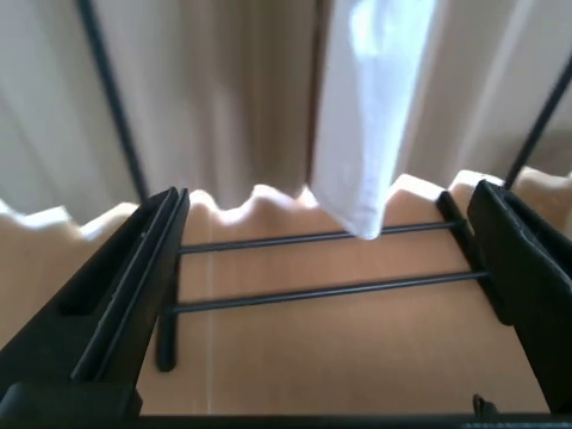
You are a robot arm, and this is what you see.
Prompt: ok so the spot at (465,151) and the spot at (453,64), which one is further away from the camera in this shot
Response: The spot at (465,151).

Prompt: In this picture, how far from the camera is the spot at (201,142)?
Response: Around 907 mm.

Prompt: Any idea how far the spot at (465,151) is from the spot at (434,137)?
Response: Around 87 mm.

Prompt: How far from the camera would you say the spot at (235,252) is?
Response: Around 983 mm.

Prompt: Depth to the spot at (434,137), please.
Response: Around 998 mm.

Prompt: Tell me how far it is between the spot at (453,64) and the spot at (201,142).
Response: Around 591 mm.

